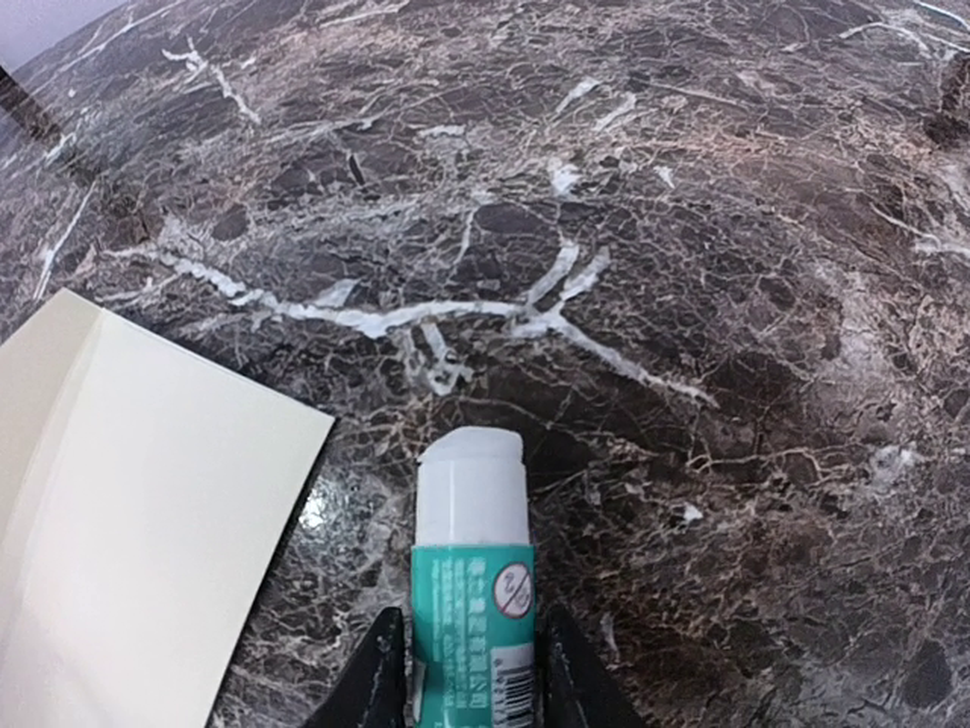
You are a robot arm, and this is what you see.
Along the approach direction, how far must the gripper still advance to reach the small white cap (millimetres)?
Around 13 millimeters.
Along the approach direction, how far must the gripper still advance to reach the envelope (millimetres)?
Around 45 millimeters.
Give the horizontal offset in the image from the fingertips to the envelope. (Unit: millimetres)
Left 94 millimeters.
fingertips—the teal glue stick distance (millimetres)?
Around 17 millimeters.
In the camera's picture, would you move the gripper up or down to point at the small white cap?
Up.
